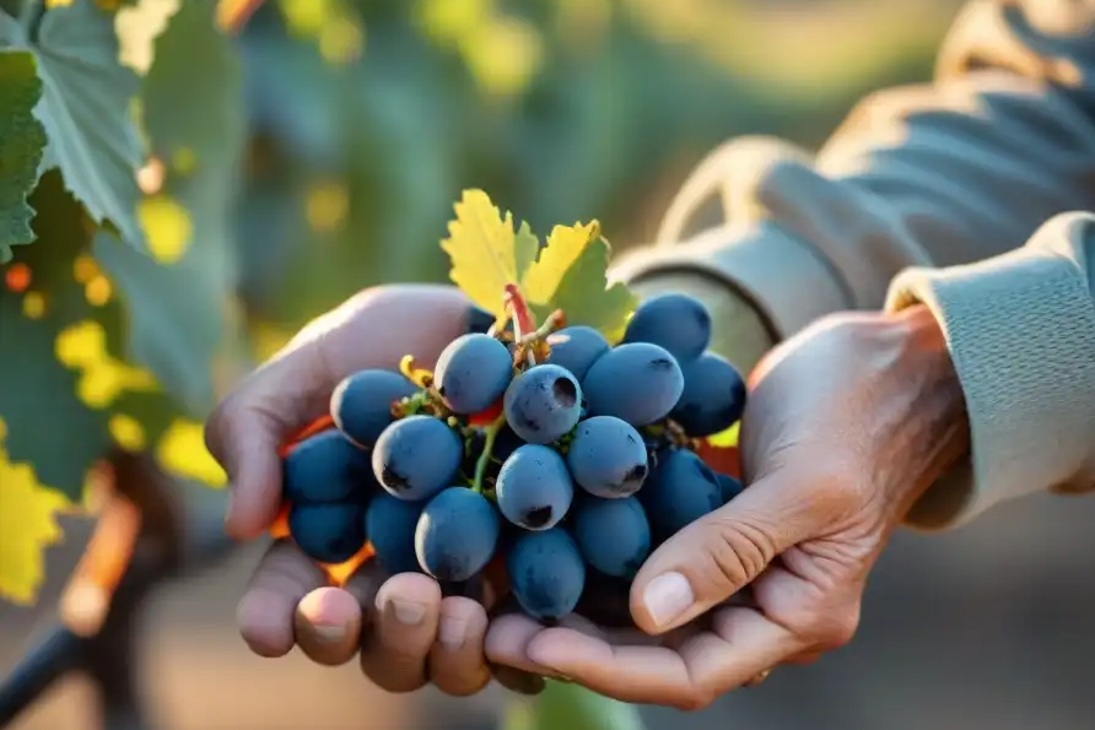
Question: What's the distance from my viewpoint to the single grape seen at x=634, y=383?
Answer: Depth: 0.622 m.

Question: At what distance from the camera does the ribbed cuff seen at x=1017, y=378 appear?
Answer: About 0.670 m.

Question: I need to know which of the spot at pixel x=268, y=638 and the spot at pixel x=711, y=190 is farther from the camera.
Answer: My answer is the spot at pixel x=711, y=190.

